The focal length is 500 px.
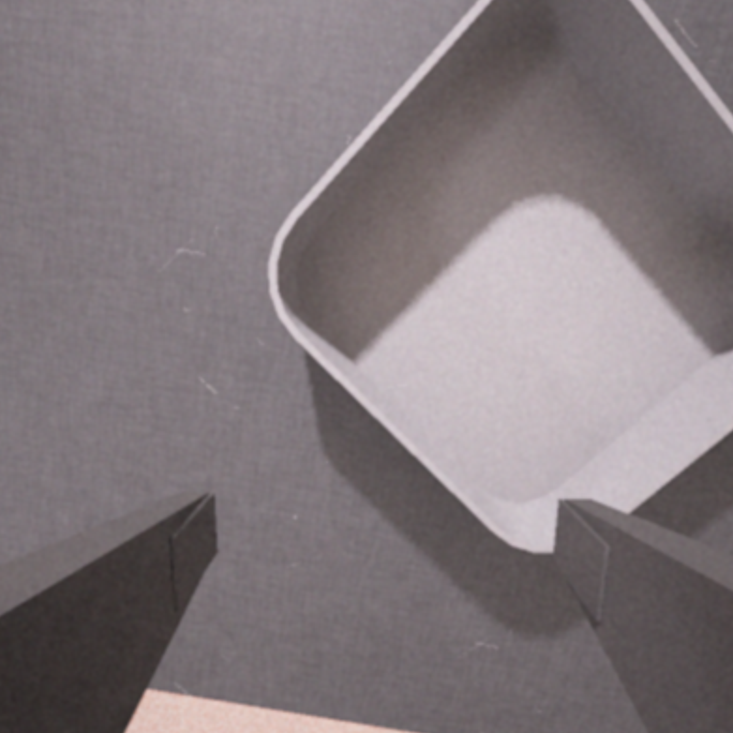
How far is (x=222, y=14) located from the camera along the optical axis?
0.205 m

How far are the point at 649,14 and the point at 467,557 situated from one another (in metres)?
0.210

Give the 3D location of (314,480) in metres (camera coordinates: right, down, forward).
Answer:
(-0.025, 0.055, 0.228)

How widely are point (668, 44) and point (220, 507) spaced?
0.782 feet

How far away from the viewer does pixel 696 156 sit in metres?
0.183

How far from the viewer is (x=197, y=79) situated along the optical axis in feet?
0.683

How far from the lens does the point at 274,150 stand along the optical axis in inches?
8.29

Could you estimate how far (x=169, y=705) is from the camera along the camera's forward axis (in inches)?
42.49

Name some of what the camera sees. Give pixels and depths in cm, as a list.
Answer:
- tray (557, 257): 20.9 cm

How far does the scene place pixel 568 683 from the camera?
238mm

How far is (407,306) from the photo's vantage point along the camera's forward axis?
214 millimetres

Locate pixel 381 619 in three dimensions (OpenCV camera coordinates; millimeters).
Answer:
(8, 127, 237)

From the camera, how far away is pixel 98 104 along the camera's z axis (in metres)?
0.210
